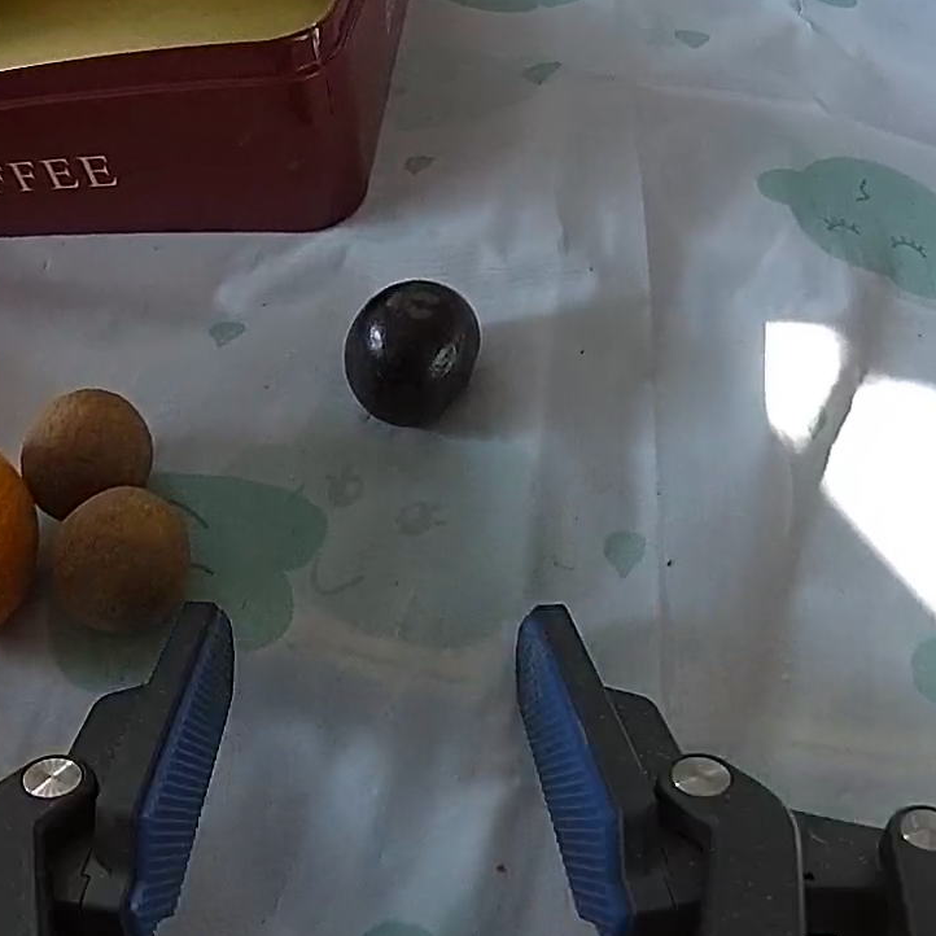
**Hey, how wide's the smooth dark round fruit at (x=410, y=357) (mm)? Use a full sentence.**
To grasp the smooth dark round fruit at (x=410, y=357), the gripper must open about 23 mm.

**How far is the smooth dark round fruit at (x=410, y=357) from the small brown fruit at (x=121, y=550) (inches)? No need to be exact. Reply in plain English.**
Straight-line distance, the smooth dark round fruit at (x=410, y=357) to the small brown fruit at (x=121, y=550): 2 in.

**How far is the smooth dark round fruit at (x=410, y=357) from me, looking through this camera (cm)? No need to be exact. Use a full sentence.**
The smooth dark round fruit at (x=410, y=357) lies at roughly 14 cm from the camera.

